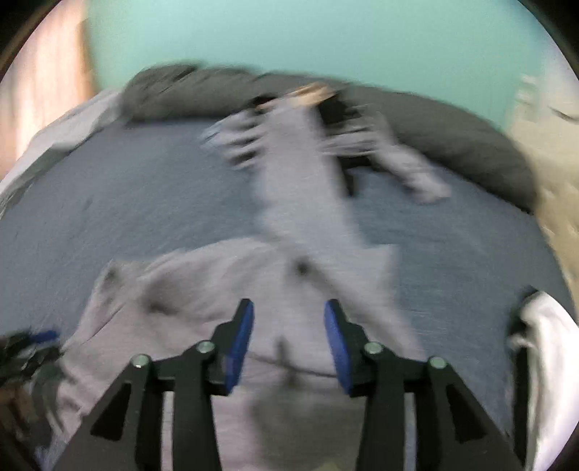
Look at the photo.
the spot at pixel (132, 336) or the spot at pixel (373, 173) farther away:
The spot at pixel (373, 173).
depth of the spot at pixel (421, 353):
22.6 cm.
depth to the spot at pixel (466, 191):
48.6 cm.
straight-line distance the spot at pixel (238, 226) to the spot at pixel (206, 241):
5.8 cm.
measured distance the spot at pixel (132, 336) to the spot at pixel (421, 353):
36.2 cm.
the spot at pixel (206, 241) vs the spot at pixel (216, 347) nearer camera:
The spot at pixel (216, 347).
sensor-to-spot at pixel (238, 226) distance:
35.5 cm.
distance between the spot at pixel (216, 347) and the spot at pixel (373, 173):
53.3 cm.
